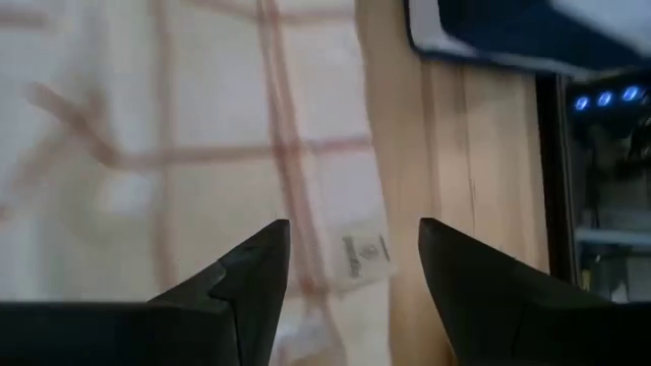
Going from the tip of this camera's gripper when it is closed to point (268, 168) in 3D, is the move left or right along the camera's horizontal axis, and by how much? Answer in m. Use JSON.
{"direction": "left", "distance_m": 0.039}

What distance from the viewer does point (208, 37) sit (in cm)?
15.2

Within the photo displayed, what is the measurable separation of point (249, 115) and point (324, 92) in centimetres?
5.0

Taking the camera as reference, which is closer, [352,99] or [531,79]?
[352,99]

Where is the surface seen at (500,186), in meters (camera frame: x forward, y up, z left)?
(0.300, -0.003, -0.160)

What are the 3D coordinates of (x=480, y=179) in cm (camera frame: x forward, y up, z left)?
(28.0, 0.3, -13.2)

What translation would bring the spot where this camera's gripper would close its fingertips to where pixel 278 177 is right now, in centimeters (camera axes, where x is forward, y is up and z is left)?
(6.0, 2.1, 3.4)

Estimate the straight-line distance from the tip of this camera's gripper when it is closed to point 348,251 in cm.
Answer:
8.7

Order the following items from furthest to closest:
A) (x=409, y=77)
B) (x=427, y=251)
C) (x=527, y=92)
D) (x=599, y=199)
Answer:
(x=599, y=199) → (x=527, y=92) → (x=409, y=77) → (x=427, y=251)

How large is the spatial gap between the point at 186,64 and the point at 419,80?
6.38 inches

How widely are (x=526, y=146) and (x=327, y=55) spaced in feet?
0.823

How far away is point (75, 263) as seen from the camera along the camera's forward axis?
0.119 m

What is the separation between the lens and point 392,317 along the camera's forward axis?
21.2 cm

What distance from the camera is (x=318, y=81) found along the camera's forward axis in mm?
187

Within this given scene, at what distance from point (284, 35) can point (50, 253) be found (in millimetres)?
141

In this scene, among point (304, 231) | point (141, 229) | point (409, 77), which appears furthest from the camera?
point (409, 77)

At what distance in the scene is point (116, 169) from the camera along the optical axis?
128 mm

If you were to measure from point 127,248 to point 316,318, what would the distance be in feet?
0.329

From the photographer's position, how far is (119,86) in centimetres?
13.0

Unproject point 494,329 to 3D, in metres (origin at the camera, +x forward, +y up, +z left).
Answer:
(0.068, -0.030, -0.035)

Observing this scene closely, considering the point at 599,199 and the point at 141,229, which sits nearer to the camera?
the point at 141,229

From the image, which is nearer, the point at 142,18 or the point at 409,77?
the point at 142,18

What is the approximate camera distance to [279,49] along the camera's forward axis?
17.4cm

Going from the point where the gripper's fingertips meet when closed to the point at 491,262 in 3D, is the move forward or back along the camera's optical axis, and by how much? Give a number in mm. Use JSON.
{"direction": "back", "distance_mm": 34}

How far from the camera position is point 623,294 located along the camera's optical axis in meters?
2.415

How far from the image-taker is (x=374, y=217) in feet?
0.679

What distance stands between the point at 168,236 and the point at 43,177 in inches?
1.86
